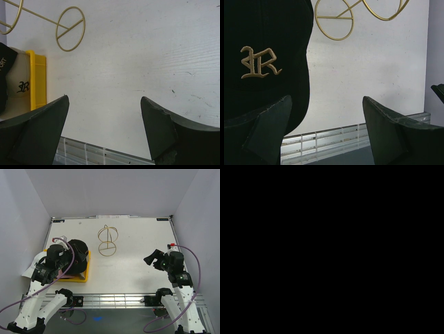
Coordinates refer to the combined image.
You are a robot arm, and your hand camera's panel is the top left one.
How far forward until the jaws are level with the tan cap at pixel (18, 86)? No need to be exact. The tan cap at pixel (18, 86): 19 centimeters.
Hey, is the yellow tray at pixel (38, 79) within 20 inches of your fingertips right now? yep
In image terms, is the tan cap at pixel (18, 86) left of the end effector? yep
